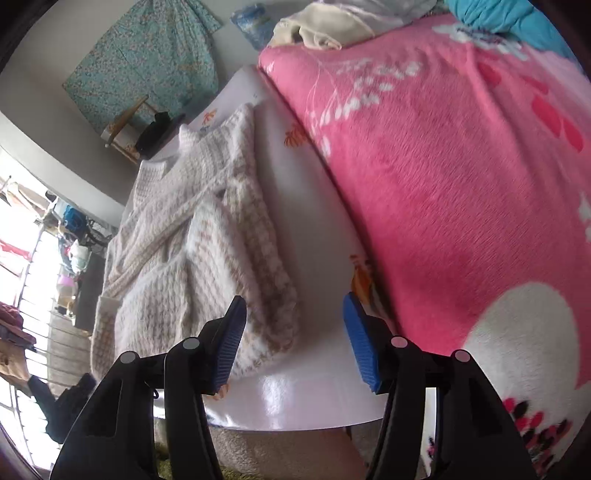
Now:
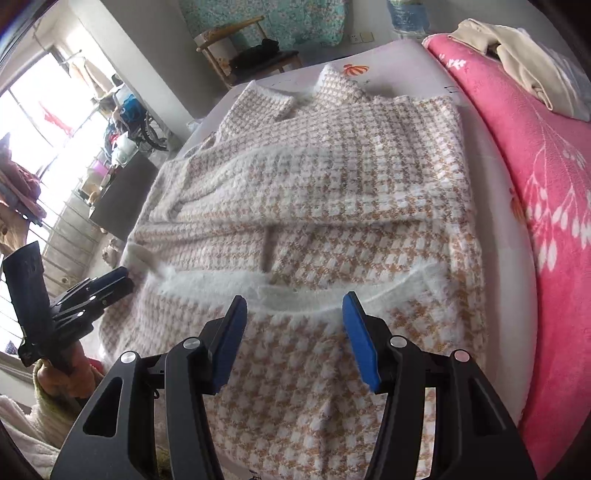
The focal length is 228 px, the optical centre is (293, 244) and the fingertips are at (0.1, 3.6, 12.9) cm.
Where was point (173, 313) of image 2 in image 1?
[128, 315]
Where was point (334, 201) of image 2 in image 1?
[180, 208]
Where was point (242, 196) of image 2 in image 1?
[145, 232]
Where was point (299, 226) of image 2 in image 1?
[175, 232]
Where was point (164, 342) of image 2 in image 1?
[130, 336]
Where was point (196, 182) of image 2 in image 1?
[128, 242]
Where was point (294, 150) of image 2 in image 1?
[164, 194]
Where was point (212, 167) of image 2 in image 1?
[134, 229]
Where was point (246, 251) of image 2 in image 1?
[156, 261]
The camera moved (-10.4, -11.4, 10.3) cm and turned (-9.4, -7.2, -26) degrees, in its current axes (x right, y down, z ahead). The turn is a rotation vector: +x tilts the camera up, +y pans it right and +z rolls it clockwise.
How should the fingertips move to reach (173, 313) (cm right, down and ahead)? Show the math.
Match in image 1: (128, 315)
Lens distortion: too large to triangulate
Depth: about 18.9 cm
Right of the camera: about -11.5 cm
Down from the camera: about 6.7 cm
From the fingertips = (right, down, depth) - fingertips = (-11.5, 6.7, 18.9) - (0.1, 3.6, 12.9) = (-11.6, 3.1, 6.0) cm
Would the fingertips close on that exact spot? no
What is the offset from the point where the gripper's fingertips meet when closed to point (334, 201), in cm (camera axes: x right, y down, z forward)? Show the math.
Match in image 1: (180, 208)
Lens distortion: too large to triangulate
Depth: about 17.8 cm
Right of the camera = (x - centre x) * depth / focal length = (334 - 293) * 17.8 / 228 = 3.2 cm
Down from the camera = (y - centre y) * depth / focal length = (201 - 244) * 17.8 / 228 = -3.4 cm
From the fingertips = (right, down, depth) - fingertips = (3.2, -3.4, 17.8) - (0.1, 3.6, 12.9) = (3.1, -7.0, 4.9) cm
Would the fingertips close on that exact spot? no
